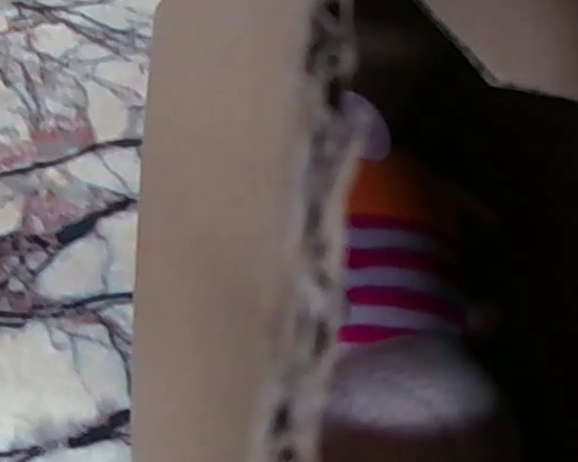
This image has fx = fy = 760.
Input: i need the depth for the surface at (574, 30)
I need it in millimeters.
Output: Approx. 140 mm
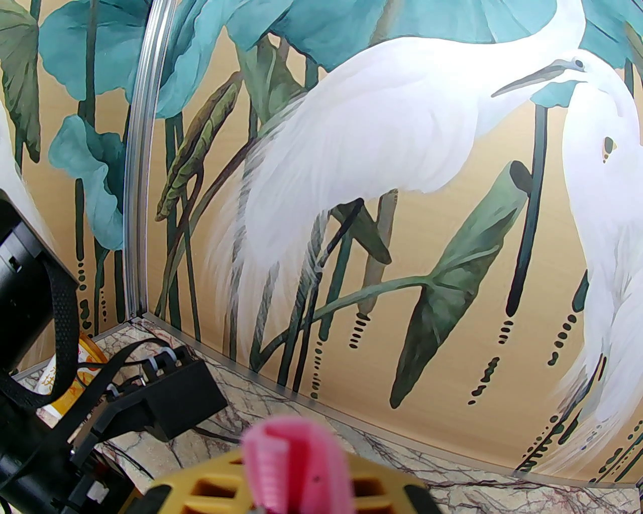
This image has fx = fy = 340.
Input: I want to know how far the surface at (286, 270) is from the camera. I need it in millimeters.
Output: Approx. 466 mm
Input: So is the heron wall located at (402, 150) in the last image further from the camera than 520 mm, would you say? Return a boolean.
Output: False
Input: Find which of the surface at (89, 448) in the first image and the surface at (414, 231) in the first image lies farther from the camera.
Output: The surface at (89, 448) in the first image
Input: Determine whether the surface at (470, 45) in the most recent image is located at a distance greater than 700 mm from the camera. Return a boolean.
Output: False
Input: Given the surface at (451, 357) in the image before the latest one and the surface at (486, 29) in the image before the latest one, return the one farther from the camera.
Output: The surface at (451, 357) in the image before the latest one
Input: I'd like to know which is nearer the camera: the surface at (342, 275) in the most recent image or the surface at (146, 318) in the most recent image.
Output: The surface at (342, 275) in the most recent image
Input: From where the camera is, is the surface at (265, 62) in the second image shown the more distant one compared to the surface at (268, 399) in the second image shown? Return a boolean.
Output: False
